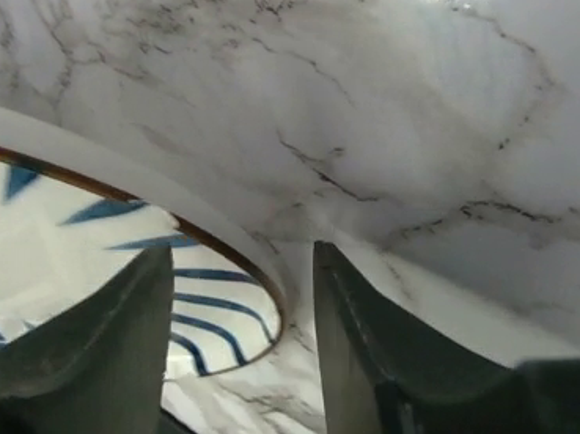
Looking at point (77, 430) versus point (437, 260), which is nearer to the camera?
point (77, 430)

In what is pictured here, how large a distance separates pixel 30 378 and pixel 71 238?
0.296ft

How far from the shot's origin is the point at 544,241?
124 mm

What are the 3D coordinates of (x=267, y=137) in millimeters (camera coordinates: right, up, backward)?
(-6, 21, -159)

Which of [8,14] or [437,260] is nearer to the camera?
[437,260]

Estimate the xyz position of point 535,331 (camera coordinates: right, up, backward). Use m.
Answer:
(0.053, -0.025, -0.138)

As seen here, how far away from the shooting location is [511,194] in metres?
0.122

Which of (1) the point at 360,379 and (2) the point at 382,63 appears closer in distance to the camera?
(1) the point at 360,379

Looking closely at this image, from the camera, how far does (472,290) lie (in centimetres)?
14.3

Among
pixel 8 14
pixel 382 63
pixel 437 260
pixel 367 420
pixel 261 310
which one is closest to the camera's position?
pixel 367 420

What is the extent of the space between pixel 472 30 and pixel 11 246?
0.129m

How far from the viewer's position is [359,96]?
0.436 feet

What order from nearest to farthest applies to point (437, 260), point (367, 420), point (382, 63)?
point (367, 420), point (382, 63), point (437, 260)

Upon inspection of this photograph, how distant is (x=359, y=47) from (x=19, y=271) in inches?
4.70

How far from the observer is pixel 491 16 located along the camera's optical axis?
0.105 meters

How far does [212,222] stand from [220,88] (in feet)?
0.141

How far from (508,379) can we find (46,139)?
95 millimetres

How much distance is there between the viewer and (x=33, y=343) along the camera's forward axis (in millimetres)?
87

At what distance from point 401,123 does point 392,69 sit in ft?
0.039

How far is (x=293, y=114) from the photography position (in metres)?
0.149

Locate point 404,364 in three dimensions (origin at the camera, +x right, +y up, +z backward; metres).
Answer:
(0.014, -0.018, -0.078)

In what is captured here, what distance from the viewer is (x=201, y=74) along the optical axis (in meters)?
0.162

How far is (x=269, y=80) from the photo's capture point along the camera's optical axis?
148mm
